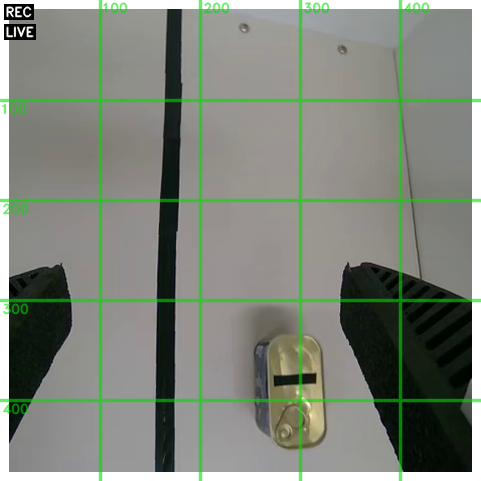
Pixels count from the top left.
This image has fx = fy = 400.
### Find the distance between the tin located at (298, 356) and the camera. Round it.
I'd say 37 centimeters.

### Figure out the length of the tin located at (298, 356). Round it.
I make the tin located at (298, 356) about 10 centimeters.

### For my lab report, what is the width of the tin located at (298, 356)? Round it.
Something like 7 centimeters.

